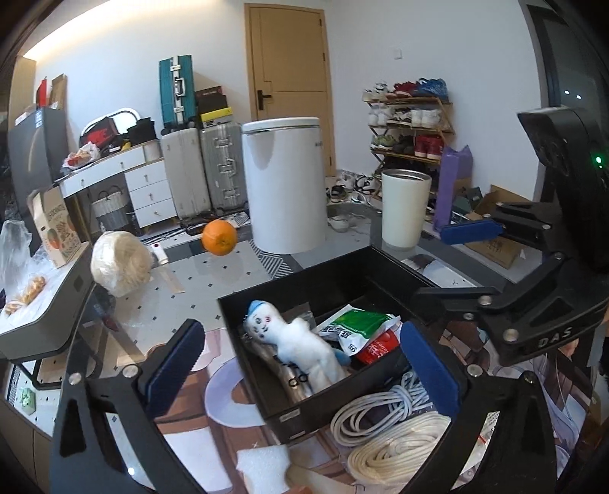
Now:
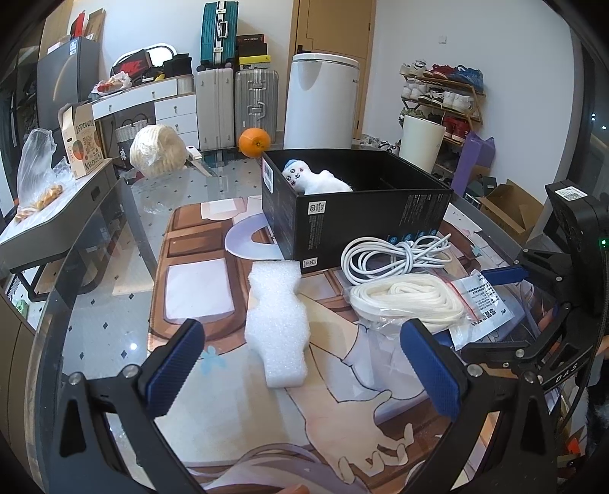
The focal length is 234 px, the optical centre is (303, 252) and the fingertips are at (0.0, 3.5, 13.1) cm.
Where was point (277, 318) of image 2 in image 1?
out of view
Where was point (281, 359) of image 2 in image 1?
out of view
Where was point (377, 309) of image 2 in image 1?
[379, 481]
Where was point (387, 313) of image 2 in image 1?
[391, 483]
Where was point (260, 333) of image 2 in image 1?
out of view
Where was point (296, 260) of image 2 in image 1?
[281, 443]
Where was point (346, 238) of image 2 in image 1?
[333, 406]
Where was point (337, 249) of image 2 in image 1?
[324, 418]
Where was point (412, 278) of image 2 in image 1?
[415, 428]
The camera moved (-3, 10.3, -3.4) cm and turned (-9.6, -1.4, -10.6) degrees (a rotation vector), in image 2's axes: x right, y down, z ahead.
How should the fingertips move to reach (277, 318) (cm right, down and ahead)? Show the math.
Match in image 1: out of view, so can't triangulate
Estimated depth ~ 13.8 cm
Right of the camera = (x - centre x) * depth / focal length = (277 - 303) * 13.8 / 234 = -1.5 cm
Down from the camera = (y - centre y) * depth / focal length = (318 - 252) * 13.8 / 234 = 3.9 cm
Offset = (right, down, depth) - fingertips = (-1.5, 3.9, 13.8) - (0.0, 3.5, 13.1) = (-1.5, 0.4, 0.7) cm
Would the fingertips close on that exact spot? maybe
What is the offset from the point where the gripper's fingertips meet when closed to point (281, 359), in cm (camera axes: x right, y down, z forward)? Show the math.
Match in image 1: out of view, so can't triangulate
Estimated depth ~ 11.8 cm
Right of the camera ~ -1.2 cm
Down from the camera ~ 5.8 cm
Offset = (right, down, depth) - fingertips = (-1.2, 5.8, 11.8) - (0.0, 3.5, 13.1) = (-1.2, 2.3, -1.3) cm
Would the fingertips close on that exact spot? no
